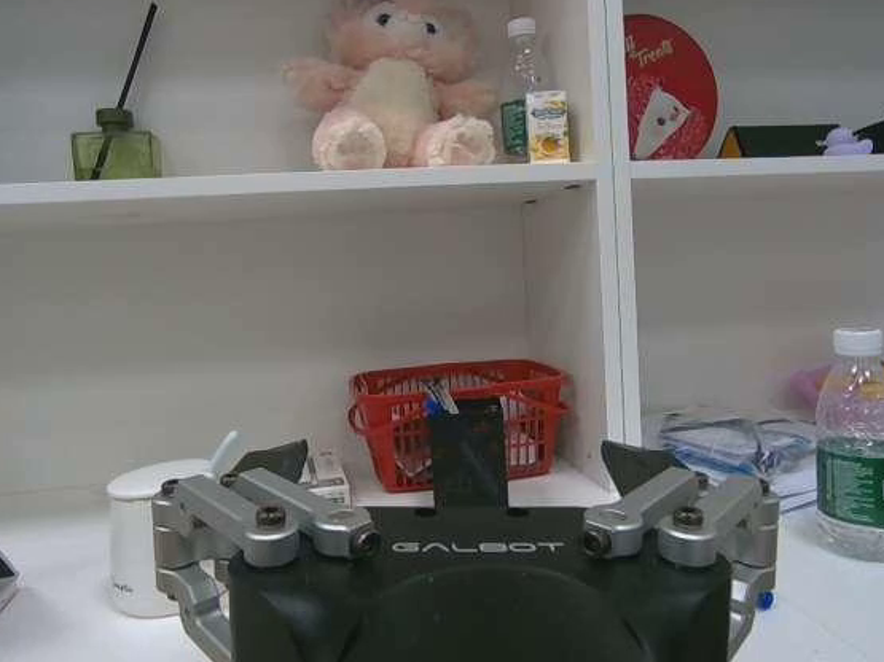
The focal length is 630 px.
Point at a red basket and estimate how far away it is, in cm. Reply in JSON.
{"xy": [389, 416], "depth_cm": 67.3}
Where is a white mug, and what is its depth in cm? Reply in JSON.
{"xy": [134, 576], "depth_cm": 45.7}
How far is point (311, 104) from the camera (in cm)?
72.1
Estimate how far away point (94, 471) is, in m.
0.790
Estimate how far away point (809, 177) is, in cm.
71.7
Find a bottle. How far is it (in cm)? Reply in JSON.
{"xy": [859, 412], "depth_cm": 47.6}
